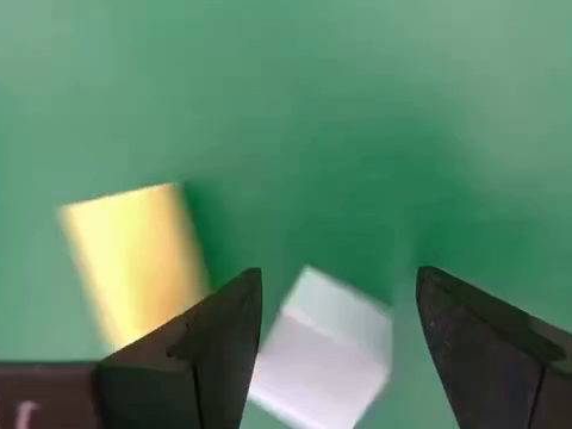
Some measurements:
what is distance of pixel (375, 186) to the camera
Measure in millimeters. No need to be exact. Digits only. 118
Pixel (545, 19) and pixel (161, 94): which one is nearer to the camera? pixel (545, 19)
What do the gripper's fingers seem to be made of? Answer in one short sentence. They seem to be made of dark, hard plastic.
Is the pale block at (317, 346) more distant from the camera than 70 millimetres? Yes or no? yes
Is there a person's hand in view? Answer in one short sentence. No, there is no person's hand in view.
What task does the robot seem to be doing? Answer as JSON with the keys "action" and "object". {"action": "pick up", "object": "white block"}
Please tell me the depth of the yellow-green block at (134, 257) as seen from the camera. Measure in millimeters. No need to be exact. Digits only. 115
